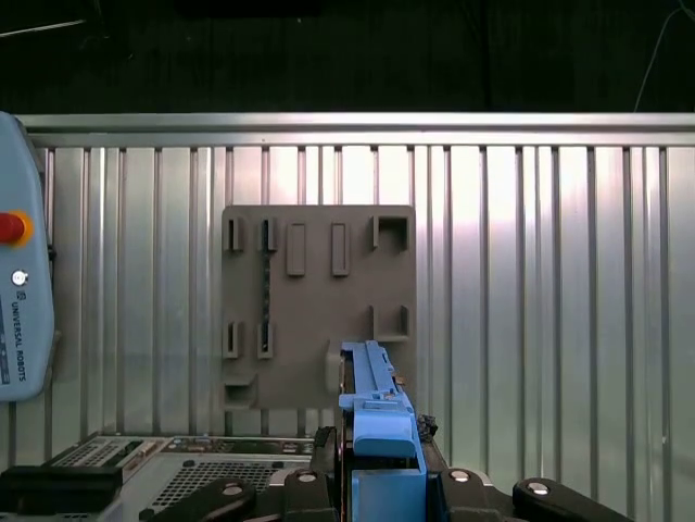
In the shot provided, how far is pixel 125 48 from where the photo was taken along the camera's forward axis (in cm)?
128.5

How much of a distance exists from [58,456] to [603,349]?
559mm

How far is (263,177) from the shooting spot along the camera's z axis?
46.9cm

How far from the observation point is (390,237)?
1.504 ft

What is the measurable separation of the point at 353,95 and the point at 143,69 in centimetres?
63.8

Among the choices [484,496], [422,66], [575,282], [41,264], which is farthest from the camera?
[422,66]

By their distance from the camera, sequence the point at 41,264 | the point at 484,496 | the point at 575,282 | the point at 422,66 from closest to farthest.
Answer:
1. the point at 484,496
2. the point at 41,264
3. the point at 575,282
4. the point at 422,66

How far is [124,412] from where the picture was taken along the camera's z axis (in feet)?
1.518

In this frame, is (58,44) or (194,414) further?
(58,44)

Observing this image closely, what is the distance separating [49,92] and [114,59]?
8.72 inches

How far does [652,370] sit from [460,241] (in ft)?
0.826

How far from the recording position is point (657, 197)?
0.467 meters

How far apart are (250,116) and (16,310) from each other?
0.309 meters

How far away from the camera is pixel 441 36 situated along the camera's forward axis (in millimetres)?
1281

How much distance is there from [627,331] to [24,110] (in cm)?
161.6

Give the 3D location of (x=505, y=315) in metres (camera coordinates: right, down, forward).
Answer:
(0.171, 0.054, 0.465)

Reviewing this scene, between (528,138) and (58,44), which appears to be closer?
(528,138)

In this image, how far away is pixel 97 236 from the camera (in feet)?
1.529

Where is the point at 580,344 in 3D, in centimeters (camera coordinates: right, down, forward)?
(25.3, 8.5, 46.5)

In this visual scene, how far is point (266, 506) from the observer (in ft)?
0.337

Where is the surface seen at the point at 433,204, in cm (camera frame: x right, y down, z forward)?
(9.4, -6.6, 46.8)

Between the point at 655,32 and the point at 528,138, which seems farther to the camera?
the point at 655,32

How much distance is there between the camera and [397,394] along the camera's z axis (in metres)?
0.159
